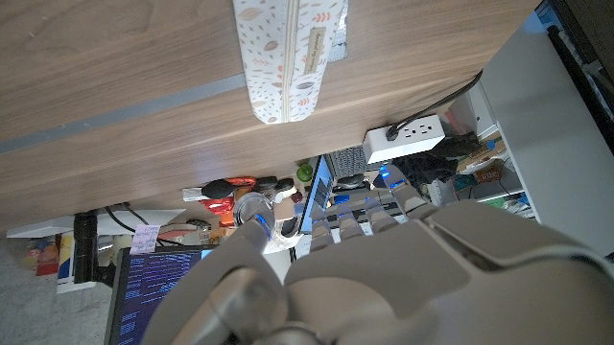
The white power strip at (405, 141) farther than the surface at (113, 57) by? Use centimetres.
21.7
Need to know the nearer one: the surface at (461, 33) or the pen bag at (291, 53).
pen bag at (291, 53)
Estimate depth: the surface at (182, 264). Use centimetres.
76.2
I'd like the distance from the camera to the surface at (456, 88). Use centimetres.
34.5
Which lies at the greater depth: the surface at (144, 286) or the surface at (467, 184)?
surface at (467, 184)
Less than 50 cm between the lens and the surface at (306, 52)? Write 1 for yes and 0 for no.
1
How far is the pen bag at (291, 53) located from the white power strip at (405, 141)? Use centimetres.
29.0
